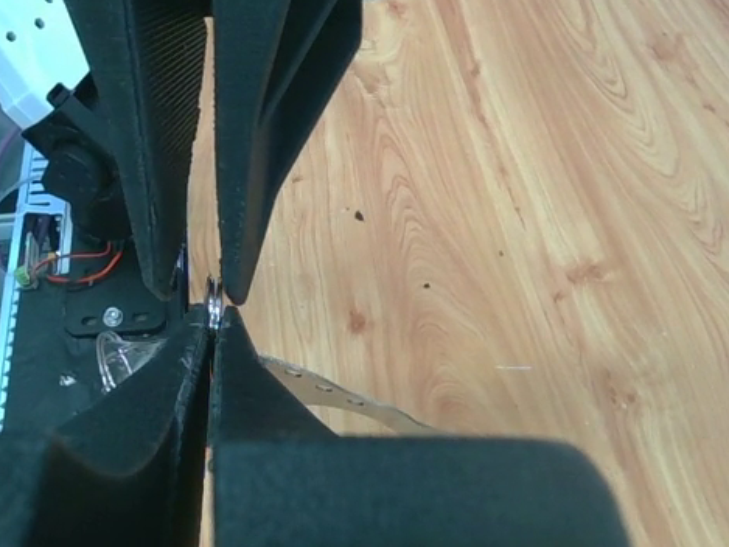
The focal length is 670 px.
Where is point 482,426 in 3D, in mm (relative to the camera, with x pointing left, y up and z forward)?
(-71, -95, 442)

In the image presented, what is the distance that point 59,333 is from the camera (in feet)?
1.421

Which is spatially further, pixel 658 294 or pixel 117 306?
pixel 658 294

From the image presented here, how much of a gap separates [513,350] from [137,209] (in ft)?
1.228

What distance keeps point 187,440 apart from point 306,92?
0.104m

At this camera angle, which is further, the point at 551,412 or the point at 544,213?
the point at 544,213

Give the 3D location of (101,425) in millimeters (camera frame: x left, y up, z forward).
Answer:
(32, -19, 79)

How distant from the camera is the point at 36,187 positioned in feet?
1.623

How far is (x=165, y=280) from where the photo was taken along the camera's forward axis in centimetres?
13.8

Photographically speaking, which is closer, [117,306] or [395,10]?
[117,306]

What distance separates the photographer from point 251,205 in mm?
132

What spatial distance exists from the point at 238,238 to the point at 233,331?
0.063 feet

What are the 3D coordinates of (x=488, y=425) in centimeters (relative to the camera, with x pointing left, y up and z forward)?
(-7.4, -9.4, 44.3)

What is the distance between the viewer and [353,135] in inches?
21.82

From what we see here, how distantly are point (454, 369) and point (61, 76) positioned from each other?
12.00 inches

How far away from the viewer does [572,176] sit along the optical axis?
553 millimetres

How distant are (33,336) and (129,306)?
0.226ft

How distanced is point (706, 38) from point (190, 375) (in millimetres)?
682

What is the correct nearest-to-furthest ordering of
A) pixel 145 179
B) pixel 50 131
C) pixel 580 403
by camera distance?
1. pixel 145 179
2. pixel 50 131
3. pixel 580 403

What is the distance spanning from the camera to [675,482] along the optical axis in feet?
1.441

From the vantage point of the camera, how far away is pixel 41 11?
33.7 cm

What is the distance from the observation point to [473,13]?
64.6 cm

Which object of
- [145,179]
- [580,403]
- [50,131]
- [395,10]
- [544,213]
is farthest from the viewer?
[395,10]
